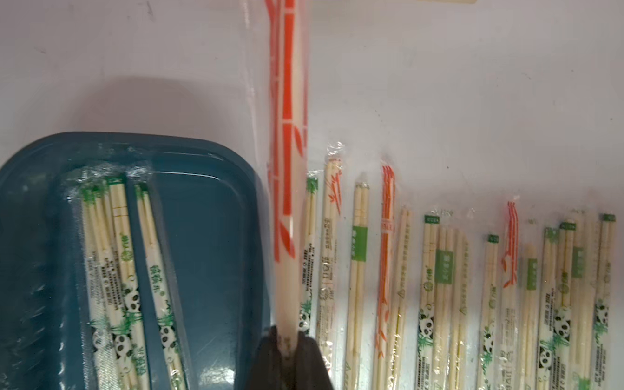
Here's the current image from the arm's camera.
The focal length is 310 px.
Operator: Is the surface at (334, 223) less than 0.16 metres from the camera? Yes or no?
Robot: no
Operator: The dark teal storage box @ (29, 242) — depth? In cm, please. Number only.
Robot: 19
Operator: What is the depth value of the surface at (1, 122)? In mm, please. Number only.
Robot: 208
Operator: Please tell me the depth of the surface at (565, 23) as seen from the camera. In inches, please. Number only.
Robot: 12
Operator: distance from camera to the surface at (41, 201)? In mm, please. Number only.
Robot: 196
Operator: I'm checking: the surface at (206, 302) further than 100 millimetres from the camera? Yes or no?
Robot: yes
